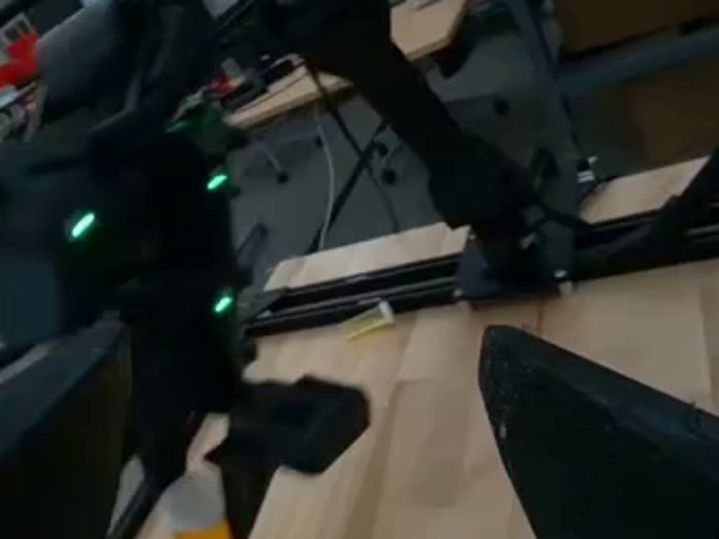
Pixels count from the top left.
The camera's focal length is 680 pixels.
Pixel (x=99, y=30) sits 27.4 cm from the camera.
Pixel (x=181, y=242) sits 28.8 cm from the camera.
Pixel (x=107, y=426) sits 8.8 cm from the camera.
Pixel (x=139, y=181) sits 25.8 cm from the camera.
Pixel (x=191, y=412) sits 31.0 cm from the camera.
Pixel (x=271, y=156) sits 409.5 cm from the camera.
